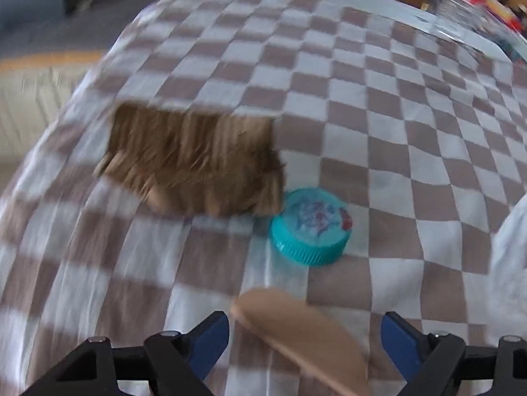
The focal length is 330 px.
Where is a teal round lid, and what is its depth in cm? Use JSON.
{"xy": [310, 225], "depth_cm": 19.1}
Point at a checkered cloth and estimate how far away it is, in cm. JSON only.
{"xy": [394, 94], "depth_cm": 31.4}
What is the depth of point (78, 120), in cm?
21.0
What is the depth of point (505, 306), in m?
0.213
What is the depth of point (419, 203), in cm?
24.1
